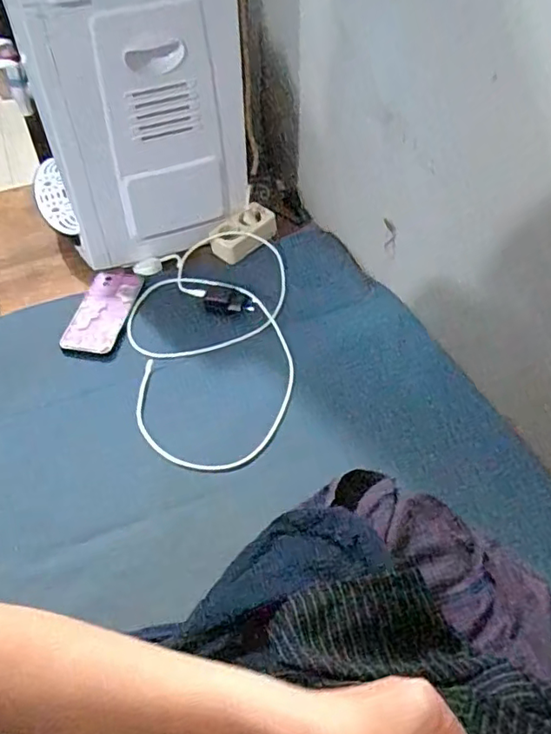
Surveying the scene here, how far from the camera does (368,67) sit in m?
1.002

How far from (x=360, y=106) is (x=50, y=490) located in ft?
2.743

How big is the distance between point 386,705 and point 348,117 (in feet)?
3.235

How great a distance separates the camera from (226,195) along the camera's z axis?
3.034 feet

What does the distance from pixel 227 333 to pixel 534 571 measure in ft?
1.550

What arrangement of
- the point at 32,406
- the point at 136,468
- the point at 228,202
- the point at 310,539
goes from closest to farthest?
the point at 310,539 → the point at 136,468 → the point at 32,406 → the point at 228,202

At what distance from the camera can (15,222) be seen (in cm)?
108.3

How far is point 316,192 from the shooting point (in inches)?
47.38

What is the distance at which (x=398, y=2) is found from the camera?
903mm

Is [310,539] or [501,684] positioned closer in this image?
[501,684]

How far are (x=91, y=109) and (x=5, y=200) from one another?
0.341 m

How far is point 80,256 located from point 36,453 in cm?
42.4

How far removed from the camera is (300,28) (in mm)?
965

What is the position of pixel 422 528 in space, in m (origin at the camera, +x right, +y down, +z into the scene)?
(0.145, 0.160, 0.573)

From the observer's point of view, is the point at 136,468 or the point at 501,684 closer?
the point at 501,684

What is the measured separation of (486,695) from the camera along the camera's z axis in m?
0.450

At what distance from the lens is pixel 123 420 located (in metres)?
0.697

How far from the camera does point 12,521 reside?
589mm

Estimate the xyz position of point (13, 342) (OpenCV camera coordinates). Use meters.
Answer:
(-0.382, -0.035, 0.816)

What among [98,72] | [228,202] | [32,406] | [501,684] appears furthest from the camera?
[228,202]

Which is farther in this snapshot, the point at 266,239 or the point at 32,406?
the point at 266,239

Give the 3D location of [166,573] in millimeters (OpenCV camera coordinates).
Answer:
(-113, 213, 583)

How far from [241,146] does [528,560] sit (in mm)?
671
